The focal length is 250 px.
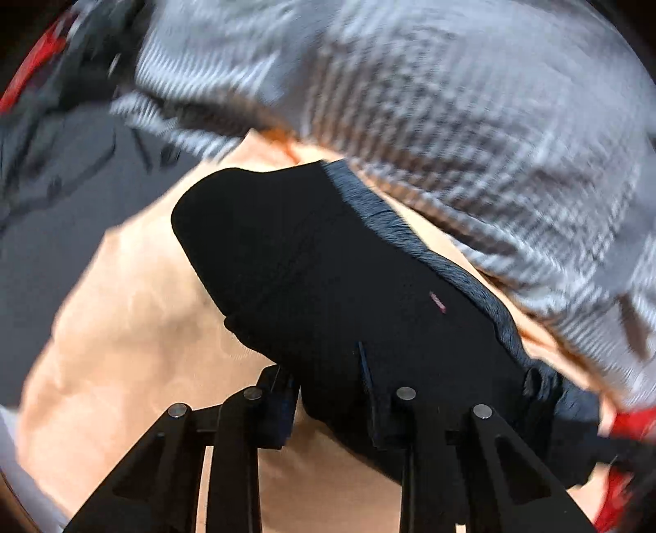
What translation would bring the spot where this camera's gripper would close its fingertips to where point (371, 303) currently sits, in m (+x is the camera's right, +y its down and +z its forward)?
(0.028, -0.018, 0.035)

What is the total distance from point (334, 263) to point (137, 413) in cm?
17.0

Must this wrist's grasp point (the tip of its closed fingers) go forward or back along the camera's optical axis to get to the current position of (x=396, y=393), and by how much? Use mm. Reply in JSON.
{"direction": "back", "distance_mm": 57}

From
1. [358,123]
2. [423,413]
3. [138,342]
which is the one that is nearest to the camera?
[423,413]

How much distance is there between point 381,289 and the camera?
17.4 centimetres

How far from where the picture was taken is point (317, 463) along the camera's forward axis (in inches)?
5.22

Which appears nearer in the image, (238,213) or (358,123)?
(238,213)

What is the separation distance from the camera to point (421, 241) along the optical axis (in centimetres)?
22.4

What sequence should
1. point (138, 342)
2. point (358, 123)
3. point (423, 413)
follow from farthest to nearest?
point (358, 123) → point (138, 342) → point (423, 413)

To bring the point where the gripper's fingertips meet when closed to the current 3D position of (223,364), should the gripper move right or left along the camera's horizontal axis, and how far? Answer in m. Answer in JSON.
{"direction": "left", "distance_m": 0.067}

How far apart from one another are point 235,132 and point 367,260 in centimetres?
21.5

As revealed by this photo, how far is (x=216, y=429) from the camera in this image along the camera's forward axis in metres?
0.063

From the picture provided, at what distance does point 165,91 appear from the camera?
191mm

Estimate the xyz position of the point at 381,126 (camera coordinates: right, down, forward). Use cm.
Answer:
(4.8, -14.1, 20.1)

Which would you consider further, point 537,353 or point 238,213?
point 537,353

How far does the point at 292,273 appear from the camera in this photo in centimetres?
14.0

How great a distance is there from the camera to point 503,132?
151 mm

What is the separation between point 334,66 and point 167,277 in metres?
0.213

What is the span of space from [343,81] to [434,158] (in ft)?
0.355

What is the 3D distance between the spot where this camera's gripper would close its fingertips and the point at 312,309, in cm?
2.2

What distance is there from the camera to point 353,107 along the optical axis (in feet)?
0.633

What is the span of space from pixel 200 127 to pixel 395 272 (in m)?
0.277

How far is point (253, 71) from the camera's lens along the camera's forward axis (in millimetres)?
177

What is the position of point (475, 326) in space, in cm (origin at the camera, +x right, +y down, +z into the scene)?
(14.4, 4.8, 21.7)

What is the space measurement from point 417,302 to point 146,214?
0.749 feet

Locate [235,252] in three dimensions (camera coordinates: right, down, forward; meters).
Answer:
(-0.050, -0.014, 0.127)

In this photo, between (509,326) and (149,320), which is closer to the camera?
(149,320)
